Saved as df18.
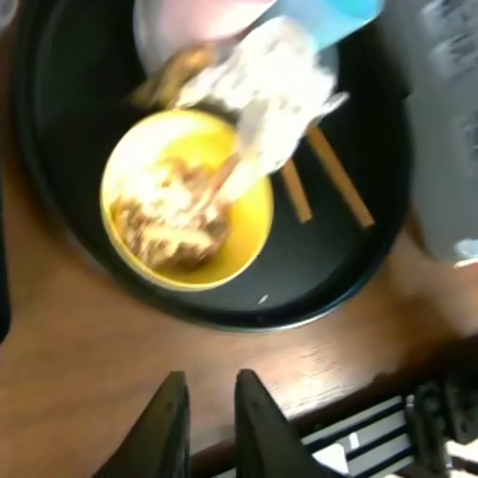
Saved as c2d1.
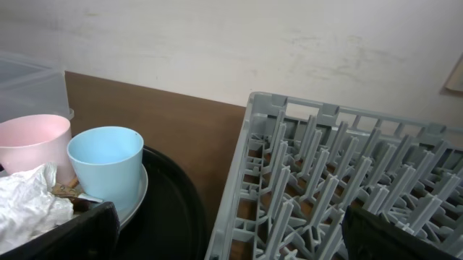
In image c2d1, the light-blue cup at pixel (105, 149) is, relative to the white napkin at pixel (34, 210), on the right.
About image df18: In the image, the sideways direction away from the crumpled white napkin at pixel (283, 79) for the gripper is left.
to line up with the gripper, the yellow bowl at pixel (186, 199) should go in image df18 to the right.
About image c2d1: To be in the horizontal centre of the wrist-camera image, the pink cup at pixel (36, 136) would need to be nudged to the right.
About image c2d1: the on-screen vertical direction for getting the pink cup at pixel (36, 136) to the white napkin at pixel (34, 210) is down
